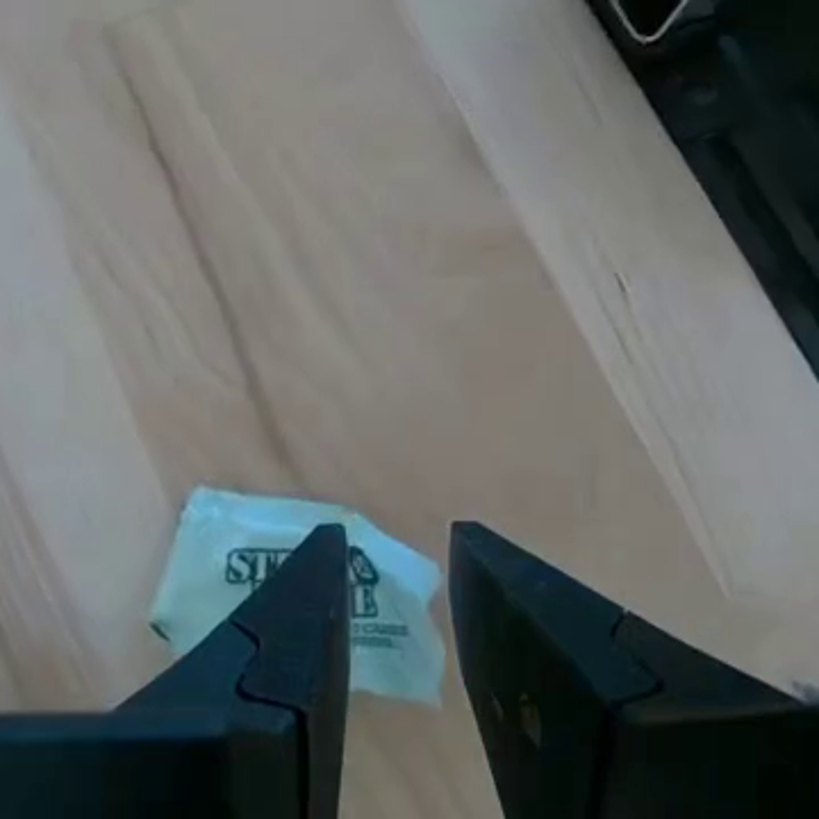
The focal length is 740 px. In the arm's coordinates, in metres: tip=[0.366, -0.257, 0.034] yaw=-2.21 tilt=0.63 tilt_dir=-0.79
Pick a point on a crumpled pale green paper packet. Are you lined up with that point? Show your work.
Crumpled pale green paper packet: at (224, 542)
Spot straight below the gripper: (361, 563)
Gap right in the image ≈ -0.027 m
Gap up in the image ≈ 0.004 m
Image right, in the arm's axes = (cos(yaw), sin(yaw)) = (cos(-2.21), sin(-2.21)) = (-0.597, -0.803)
Image up, in the arm's axes = (-sin(yaw), cos(yaw)) = (0.803, -0.597)
Move = gap right × image right + gap up × image up = -0.027 × (-0.597, -0.803) + 0.004 × (0.803, -0.597) = (0.019, 0.019) m
New position = tip + move = (0.366, -0.257) + (0.019, 0.019) = (0.385, -0.238) m
Distance to move = √(0.019² + 0.019²) = 0.027 m
Lined up (within 0.02 m)? 0.027 ≥ 0.02, so no
